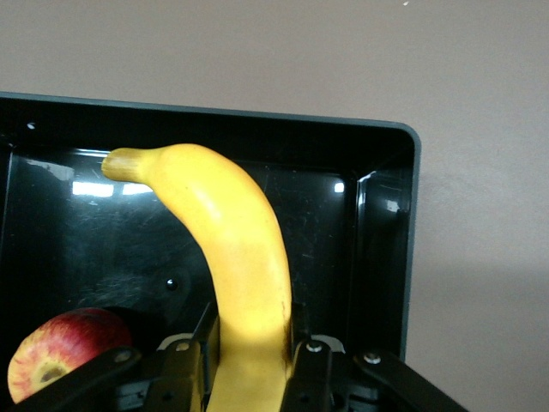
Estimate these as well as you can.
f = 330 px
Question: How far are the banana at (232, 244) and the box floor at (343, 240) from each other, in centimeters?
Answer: 15.5 centimetres

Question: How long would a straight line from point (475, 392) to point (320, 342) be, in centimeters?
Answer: 23.6 centimetres

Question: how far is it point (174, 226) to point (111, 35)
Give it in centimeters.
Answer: 17.6 centimetres

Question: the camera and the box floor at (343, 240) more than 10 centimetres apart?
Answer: yep

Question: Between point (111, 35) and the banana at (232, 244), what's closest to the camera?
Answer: the banana at (232, 244)

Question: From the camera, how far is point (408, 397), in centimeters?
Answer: 9.2 centimetres

